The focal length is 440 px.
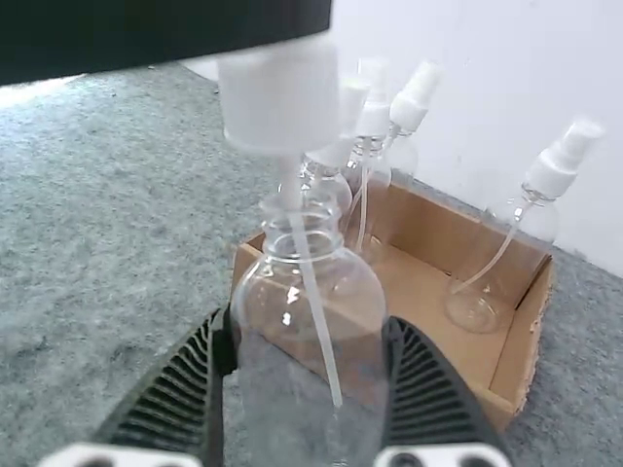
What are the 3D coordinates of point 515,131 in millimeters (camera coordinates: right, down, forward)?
(210, -111, 476)

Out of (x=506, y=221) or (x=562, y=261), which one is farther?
(x=562, y=261)

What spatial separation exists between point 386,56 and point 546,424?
0.41 m

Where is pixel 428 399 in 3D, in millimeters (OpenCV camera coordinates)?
(23, 35, 92)

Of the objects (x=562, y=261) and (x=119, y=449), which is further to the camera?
(x=562, y=261)

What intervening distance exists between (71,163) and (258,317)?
36.2cm

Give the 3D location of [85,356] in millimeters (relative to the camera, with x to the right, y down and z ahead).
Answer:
(-136, 71, 256)

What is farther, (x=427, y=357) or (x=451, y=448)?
(x=427, y=357)

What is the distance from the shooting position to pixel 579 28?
1.326 ft

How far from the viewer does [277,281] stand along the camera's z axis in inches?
4.56

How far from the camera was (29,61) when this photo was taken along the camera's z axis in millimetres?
74

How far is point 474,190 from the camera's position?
20.75 inches

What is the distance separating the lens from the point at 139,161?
432 millimetres

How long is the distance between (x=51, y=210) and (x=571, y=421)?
0.41 metres

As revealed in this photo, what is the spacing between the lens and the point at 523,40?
435 millimetres

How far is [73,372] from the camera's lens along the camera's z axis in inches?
9.71

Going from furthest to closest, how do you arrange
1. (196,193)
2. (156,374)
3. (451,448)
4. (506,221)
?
(196,193) > (506,221) > (156,374) > (451,448)

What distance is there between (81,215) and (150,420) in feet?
1.01

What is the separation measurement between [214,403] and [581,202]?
48.2cm

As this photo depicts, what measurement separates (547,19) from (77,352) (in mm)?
475

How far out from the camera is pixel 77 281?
0.974 ft

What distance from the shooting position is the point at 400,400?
0.09 meters

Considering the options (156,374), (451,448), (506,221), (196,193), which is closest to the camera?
(451,448)
